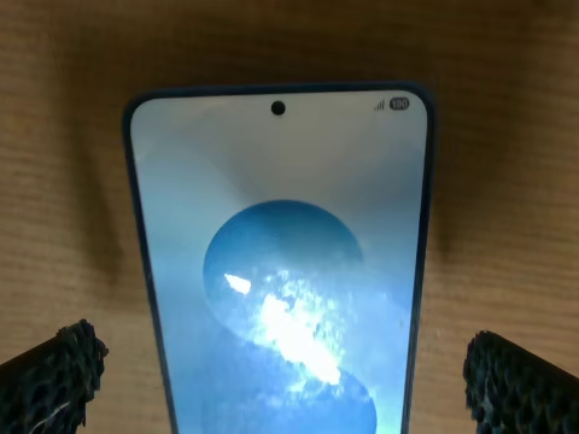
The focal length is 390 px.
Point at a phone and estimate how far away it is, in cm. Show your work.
Pixel: (281, 170)
Edge pixels: (142, 257), (422, 257)
Size in the image = 422 - 142 = 280 px
Actual size ≈ 7.3 cm
Depth = focal length * actual size / size in the image = 390 * 7.3 / 280 = 10.2 cm
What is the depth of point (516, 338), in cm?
12.3
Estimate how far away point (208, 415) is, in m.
0.12
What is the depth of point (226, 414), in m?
0.12
